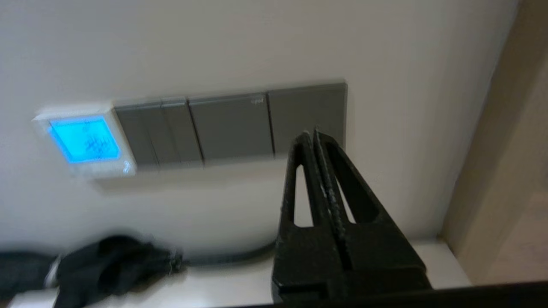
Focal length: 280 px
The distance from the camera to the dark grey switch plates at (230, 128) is 313 mm.
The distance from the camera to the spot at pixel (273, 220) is 418 mm.
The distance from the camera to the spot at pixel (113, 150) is 324 mm.
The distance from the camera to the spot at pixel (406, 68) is 283 mm.
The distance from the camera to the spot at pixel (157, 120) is 306 mm.
